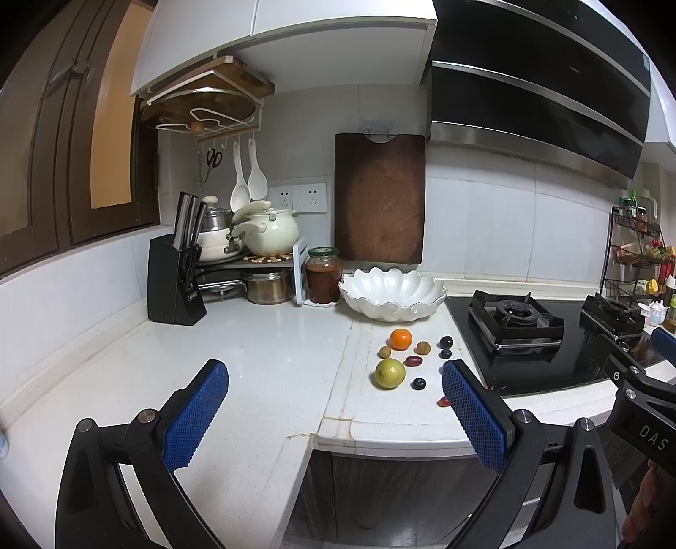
Return the name of the smaller real object: the jar @ <322, 265> or the green apple @ <391, 372>. the green apple
Given the black knife block @ <174, 298>, is the jar @ <322, 265> left or right of it in the image? right
The white scalloped bowl @ <414, 294> is fixed in place; which horizontal direction should the black knife block @ <174, 298> be shifted to reach it? right
Relative to where the green apple @ <391, 372> is in the frame, is the jar @ <322, 265> up or down? up
